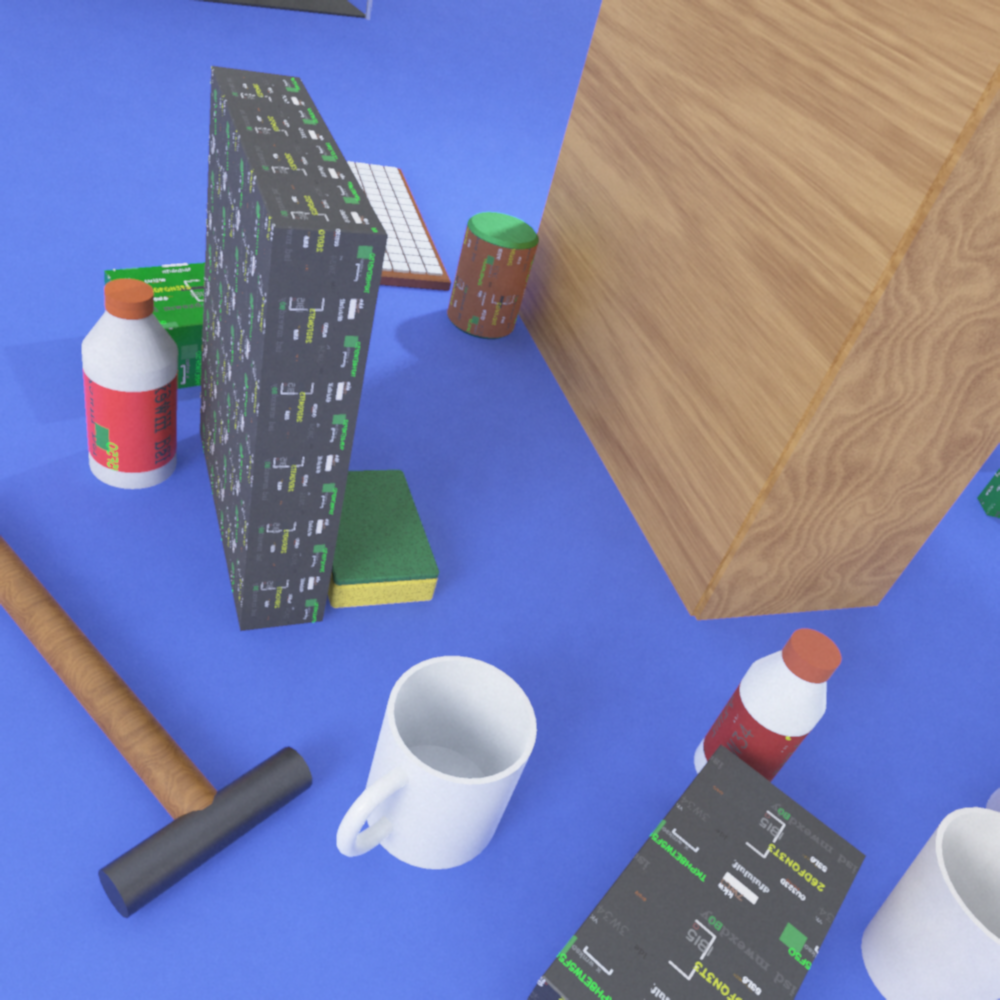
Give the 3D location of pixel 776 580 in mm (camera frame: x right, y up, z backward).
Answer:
(212, -62, -686)

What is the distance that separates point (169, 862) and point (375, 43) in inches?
62.60

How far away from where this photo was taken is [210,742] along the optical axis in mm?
517

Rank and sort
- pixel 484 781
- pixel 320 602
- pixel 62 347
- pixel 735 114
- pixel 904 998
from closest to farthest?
pixel 484 781, pixel 904 998, pixel 320 602, pixel 735 114, pixel 62 347

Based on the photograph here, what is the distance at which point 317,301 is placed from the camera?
1.436ft

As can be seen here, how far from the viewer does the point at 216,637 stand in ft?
1.88

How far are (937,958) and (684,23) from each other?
2.120 ft

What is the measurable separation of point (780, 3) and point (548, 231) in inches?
14.34

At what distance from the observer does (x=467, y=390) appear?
0.86 m

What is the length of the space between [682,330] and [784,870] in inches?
15.62

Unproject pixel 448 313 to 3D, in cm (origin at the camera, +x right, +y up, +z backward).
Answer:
(-5.4, 19.6, -94.4)

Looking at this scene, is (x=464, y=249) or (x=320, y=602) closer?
(x=320, y=602)

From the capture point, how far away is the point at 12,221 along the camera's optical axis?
89.1cm

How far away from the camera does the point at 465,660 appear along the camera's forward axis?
496 millimetres

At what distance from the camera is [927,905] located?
45.6cm

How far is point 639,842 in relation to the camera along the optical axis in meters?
0.54

